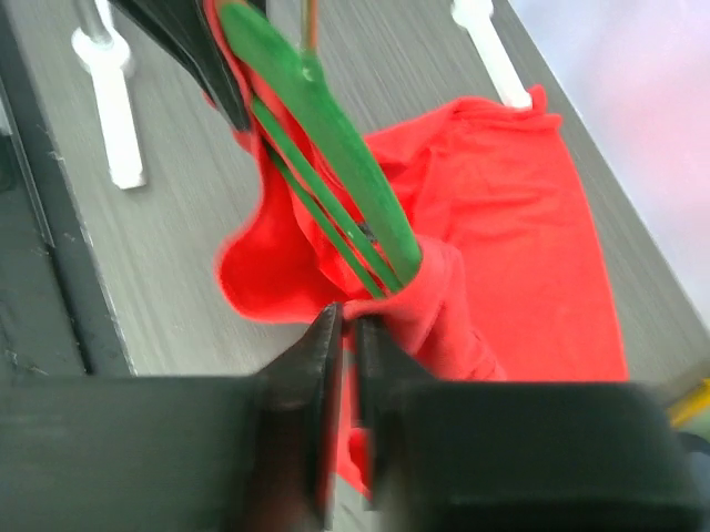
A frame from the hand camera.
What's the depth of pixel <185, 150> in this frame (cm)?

53.3 centimetres

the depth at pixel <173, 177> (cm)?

52.0 centimetres

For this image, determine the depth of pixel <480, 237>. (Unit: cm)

57.0 centimetres

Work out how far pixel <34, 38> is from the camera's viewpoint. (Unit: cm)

53.6 centimetres

